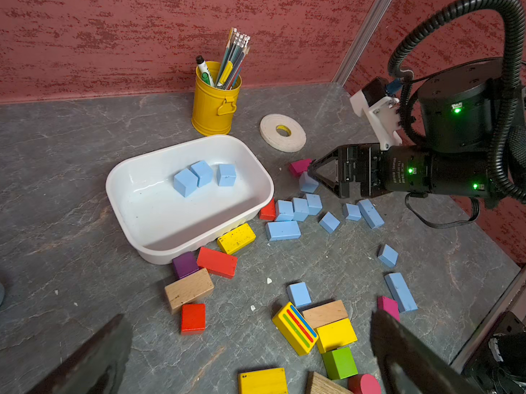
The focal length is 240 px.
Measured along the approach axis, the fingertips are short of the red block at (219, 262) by 22.0 cm.
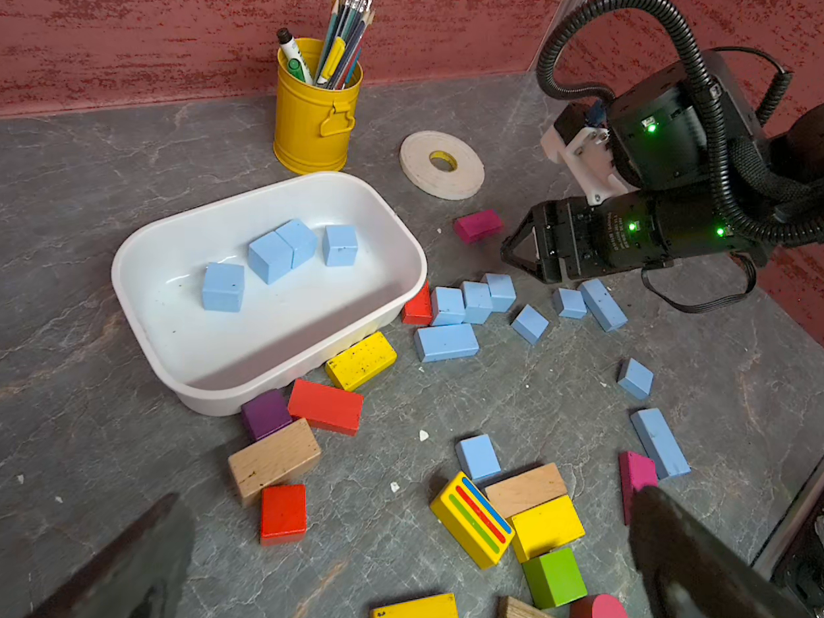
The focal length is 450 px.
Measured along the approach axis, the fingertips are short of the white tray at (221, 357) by 24.3 cm.
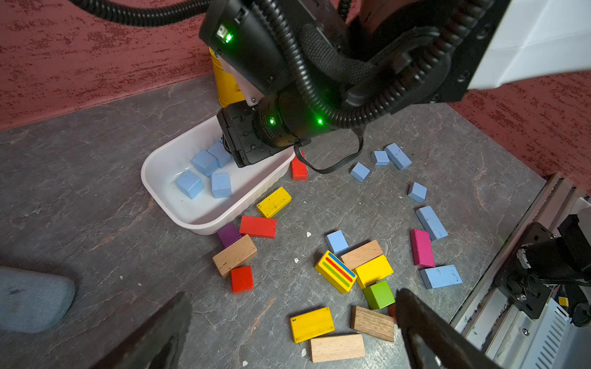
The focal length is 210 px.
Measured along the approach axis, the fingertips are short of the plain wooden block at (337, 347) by 9.5 cm.
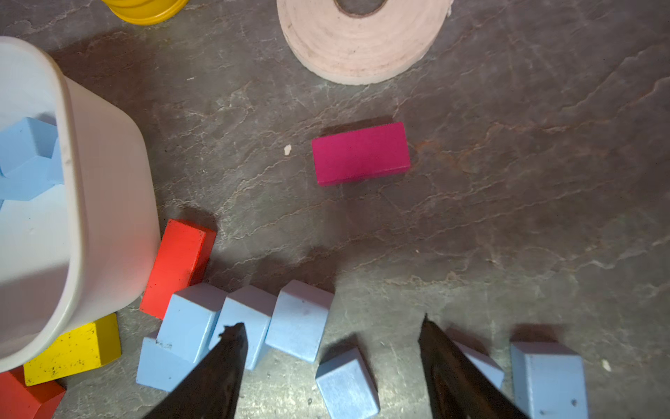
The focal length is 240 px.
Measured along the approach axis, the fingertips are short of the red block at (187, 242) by 6.8 cm.
